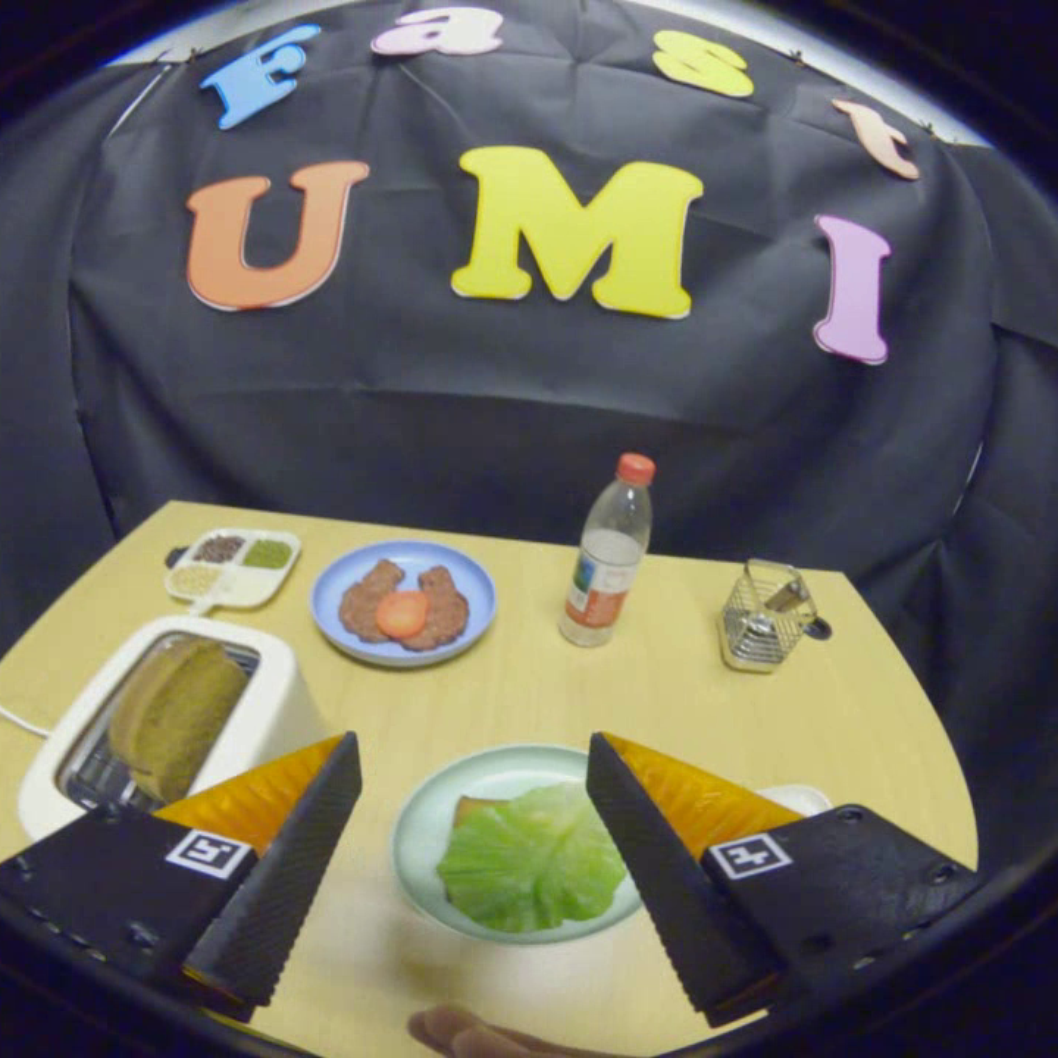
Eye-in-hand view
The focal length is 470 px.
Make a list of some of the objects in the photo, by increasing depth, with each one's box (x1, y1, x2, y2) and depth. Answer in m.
1. green lettuce leaf: [436, 783, 626, 933], 0.248 m
2. light green plate: [392, 745, 641, 945], 0.277 m
3. metal wire basket: [719, 558, 817, 672], 0.412 m
4. clear plastic bottle: [558, 453, 655, 647], 0.418 m
5. tomato slice: [375, 591, 429, 639], 0.479 m
6. brown meat patty: [339, 558, 406, 642], 0.494 m
7. brown meat patty: [400, 566, 469, 651], 0.494 m
8. white divided tray: [165, 528, 301, 613], 0.496 m
9. yellow letter: [451, 147, 704, 319], 0.508 m
10. blue plate: [310, 541, 497, 667], 0.553 m
11. orange letter: [187, 162, 369, 312], 0.560 m

